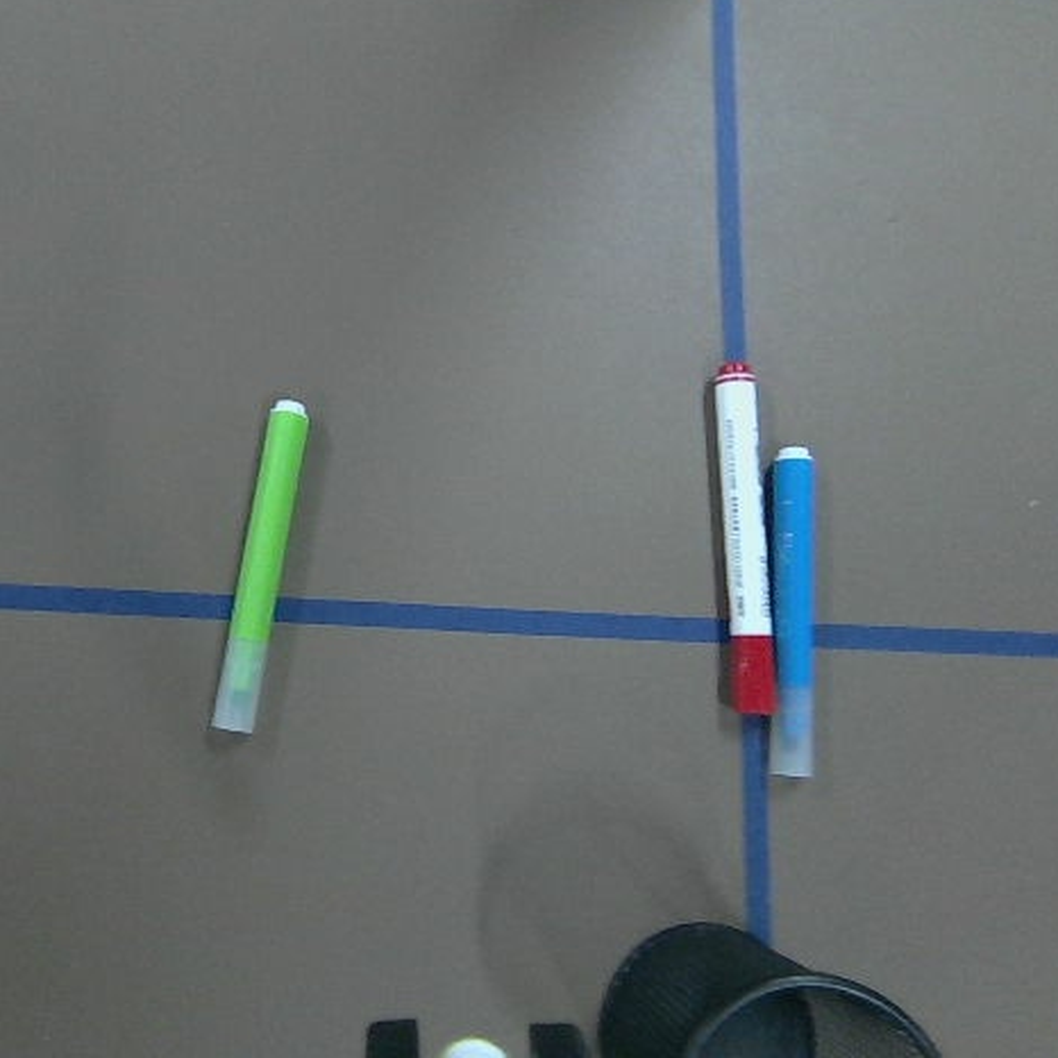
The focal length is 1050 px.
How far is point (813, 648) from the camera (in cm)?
43.3
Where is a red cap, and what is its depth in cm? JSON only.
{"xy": [752, 650], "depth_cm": 41.8}
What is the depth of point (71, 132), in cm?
45.6
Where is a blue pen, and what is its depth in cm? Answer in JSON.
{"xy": [793, 477], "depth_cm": 43.3}
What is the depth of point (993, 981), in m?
0.413
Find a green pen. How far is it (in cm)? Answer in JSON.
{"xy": [253, 609], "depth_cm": 41.1}
